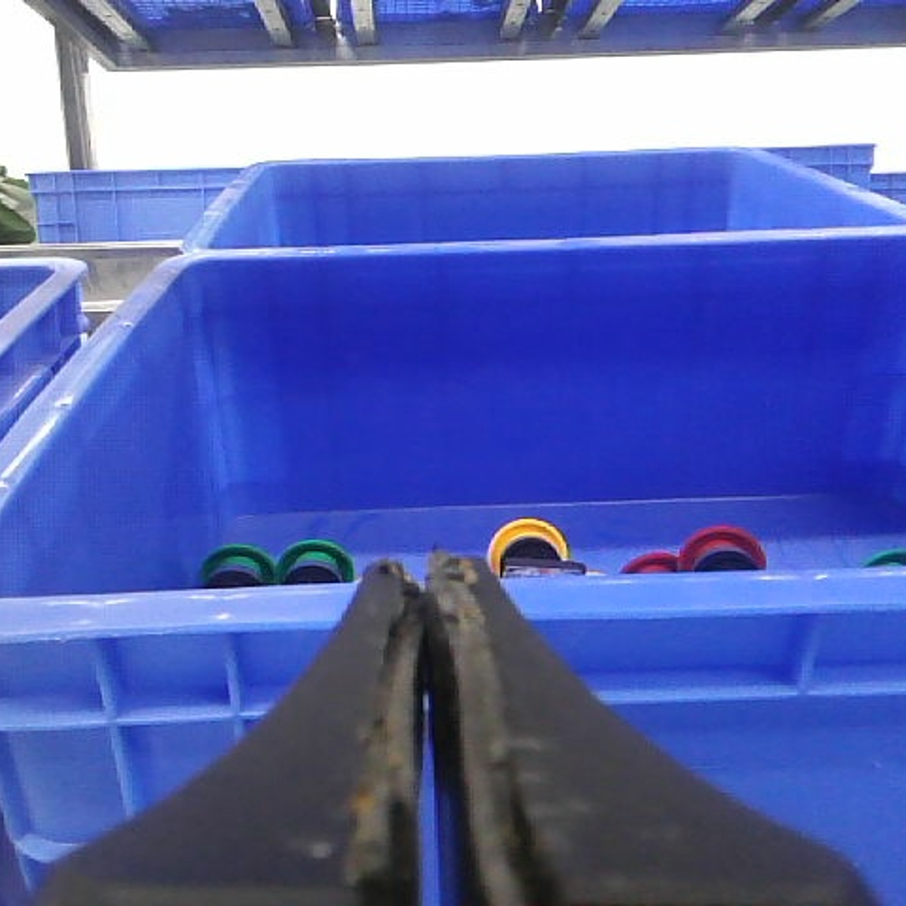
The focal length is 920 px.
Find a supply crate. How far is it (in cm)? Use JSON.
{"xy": [631, 193], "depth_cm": 80.6}
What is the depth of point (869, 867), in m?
0.254
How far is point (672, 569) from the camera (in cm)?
44.3
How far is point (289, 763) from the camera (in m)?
0.071
